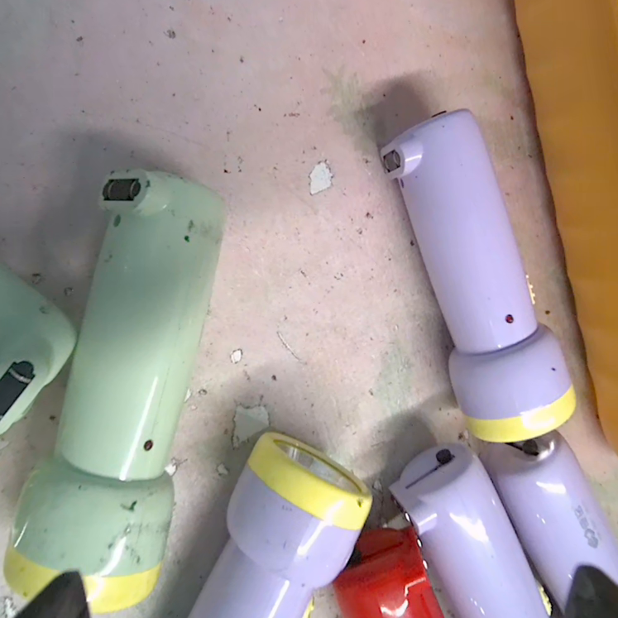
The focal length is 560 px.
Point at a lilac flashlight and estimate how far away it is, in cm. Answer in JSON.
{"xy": [506, 361], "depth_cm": 21.0}
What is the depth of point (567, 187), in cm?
24.1
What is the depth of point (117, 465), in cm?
16.1
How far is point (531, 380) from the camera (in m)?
0.209
